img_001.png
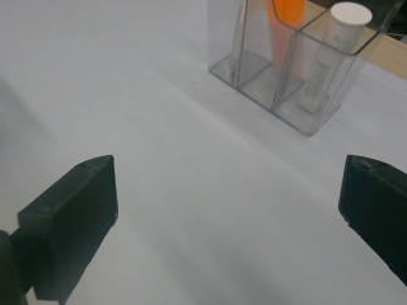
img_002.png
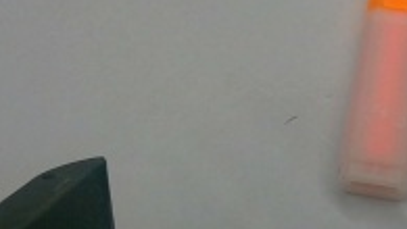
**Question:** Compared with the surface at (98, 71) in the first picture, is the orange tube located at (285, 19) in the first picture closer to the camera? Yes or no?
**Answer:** Yes

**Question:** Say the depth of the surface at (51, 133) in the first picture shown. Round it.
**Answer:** 10 inches

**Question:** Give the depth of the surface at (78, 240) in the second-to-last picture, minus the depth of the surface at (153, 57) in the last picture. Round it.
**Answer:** -6 inches

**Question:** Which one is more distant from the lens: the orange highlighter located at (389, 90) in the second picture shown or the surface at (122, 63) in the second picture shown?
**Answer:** The surface at (122, 63) in the second picture shown

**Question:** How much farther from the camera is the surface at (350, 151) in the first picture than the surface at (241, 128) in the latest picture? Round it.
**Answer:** 2 inches

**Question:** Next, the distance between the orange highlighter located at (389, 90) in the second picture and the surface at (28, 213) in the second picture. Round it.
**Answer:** 5 inches

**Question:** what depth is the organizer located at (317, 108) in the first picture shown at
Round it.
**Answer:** 9 inches

